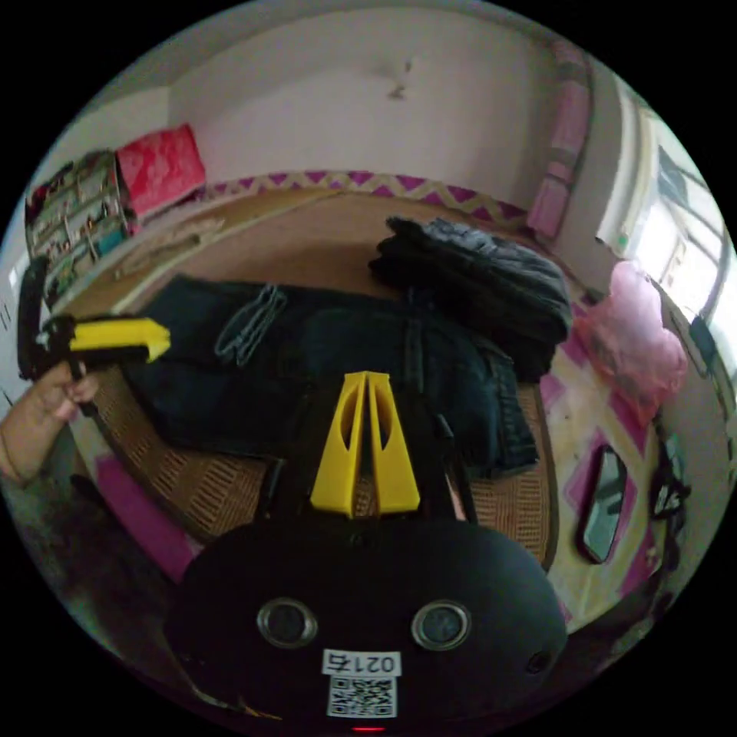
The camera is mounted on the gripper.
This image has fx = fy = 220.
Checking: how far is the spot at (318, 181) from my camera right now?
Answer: It's roughly 1.322 meters from the lens.
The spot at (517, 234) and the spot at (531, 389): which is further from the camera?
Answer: The spot at (517, 234) is further.
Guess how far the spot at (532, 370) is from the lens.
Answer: I'd estimate 0.268 meters.
